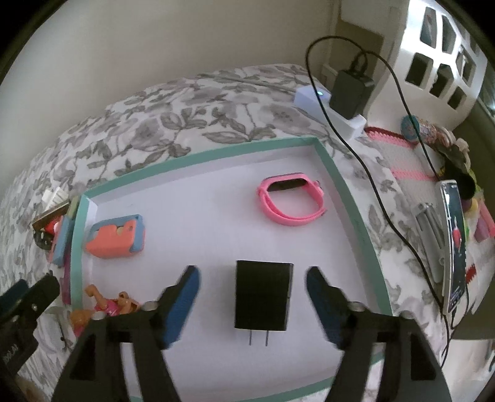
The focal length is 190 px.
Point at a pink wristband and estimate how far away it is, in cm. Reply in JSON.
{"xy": [293, 180], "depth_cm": 17.7}
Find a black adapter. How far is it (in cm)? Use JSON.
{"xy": [353, 88], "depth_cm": 17.1}
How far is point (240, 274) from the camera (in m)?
0.13
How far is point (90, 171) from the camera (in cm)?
22.0
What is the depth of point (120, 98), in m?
0.34
